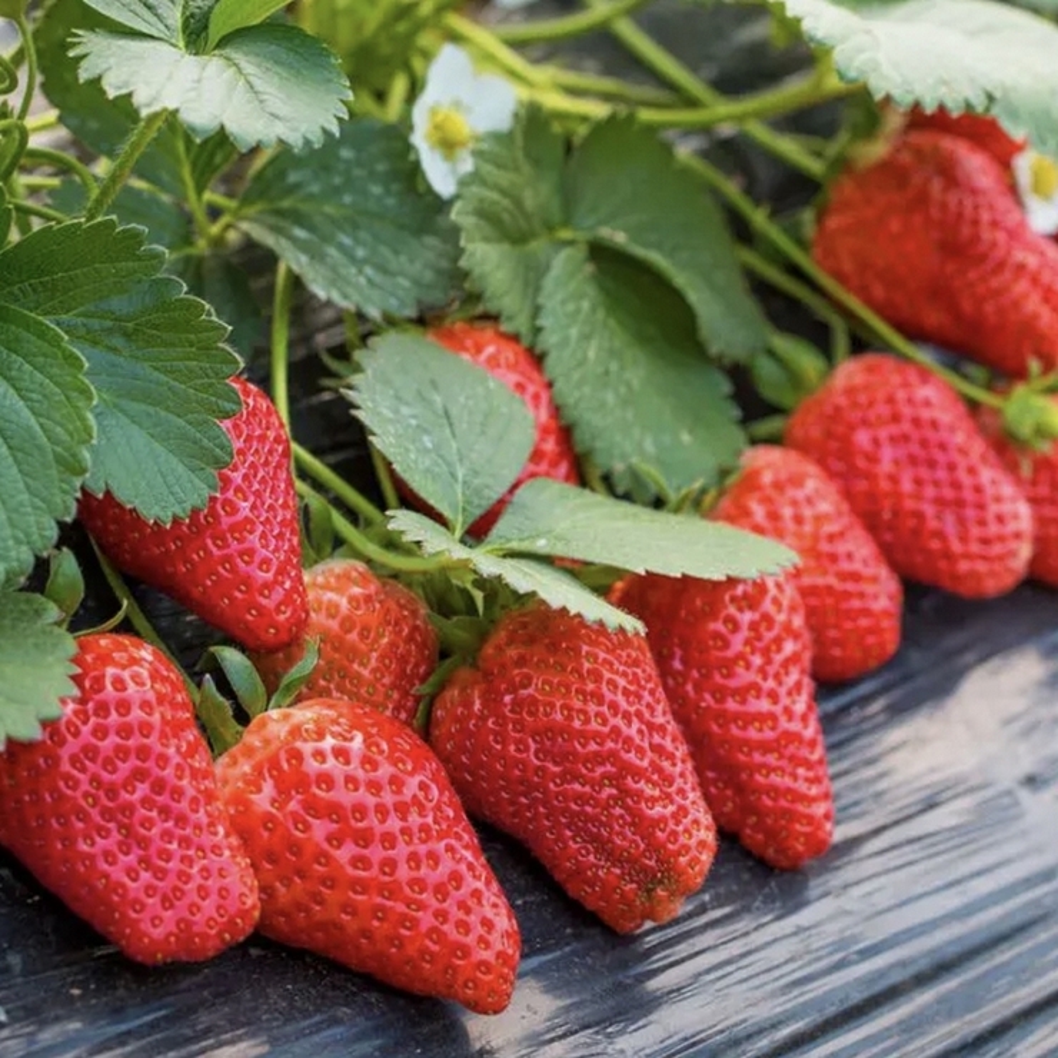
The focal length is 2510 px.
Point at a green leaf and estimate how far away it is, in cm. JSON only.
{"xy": [631, 535], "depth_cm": 39.4}
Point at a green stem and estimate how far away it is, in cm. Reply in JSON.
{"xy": [832, 283], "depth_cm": 48.8}
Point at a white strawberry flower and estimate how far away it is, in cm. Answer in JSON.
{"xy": [456, 116], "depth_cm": 44.5}
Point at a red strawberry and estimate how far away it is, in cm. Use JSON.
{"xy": [579, 762], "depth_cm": 38.4}
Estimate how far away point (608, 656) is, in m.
0.389
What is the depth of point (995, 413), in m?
0.484
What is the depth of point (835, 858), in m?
0.429
